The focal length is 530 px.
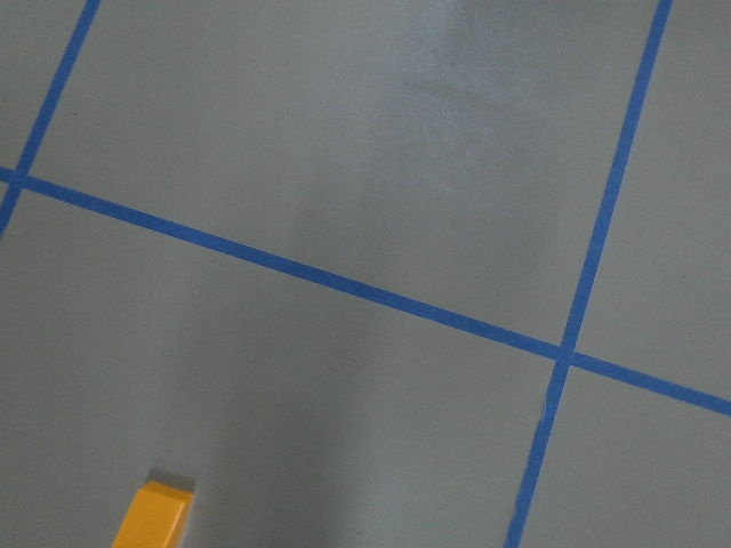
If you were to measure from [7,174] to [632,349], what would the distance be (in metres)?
0.452

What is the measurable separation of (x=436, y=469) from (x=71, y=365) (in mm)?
256

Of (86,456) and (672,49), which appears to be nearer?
(86,456)

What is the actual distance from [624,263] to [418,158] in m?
0.161

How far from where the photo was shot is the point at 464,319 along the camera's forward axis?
0.363 metres

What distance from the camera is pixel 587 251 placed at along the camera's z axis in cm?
36.8

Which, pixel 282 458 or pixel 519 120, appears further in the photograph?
pixel 519 120

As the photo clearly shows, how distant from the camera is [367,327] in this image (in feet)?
1.187

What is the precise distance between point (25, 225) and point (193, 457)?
0.653ft

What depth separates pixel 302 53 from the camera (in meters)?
0.383

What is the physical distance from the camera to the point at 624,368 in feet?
1.182

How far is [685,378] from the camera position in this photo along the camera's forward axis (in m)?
0.360

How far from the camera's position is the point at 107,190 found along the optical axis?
0.371 m

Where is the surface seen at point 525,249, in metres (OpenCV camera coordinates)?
(0.111, -0.016, 0.368)

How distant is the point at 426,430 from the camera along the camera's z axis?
35.5 centimetres

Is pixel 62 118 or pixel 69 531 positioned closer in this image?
pixel 69 531

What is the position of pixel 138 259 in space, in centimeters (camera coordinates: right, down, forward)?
(-15.8, -0.9, 36.6)

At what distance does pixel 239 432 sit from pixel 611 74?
36.4 centimetres

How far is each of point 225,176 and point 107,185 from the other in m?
0.083

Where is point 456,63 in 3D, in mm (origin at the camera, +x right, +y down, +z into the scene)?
(65, -152, 383)

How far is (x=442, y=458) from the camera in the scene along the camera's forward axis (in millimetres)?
353
